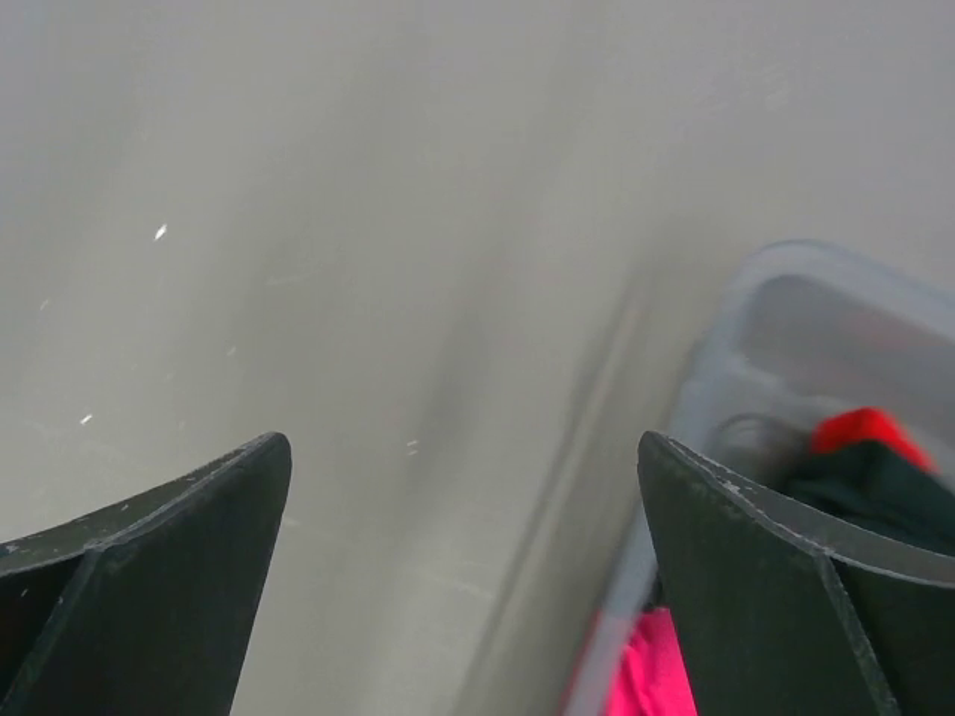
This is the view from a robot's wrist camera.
If this photo were rotated 90 degrees counterclockwise, would the pink shirt at [657, 663] end up nearer the bottom or top?
A. top
B. bottom

A. top

If this image were projected onto a see-through screen, is the black cloth at [881, 500] on the right or left for viewers on the projector's side?
A. left
B. right

B. right

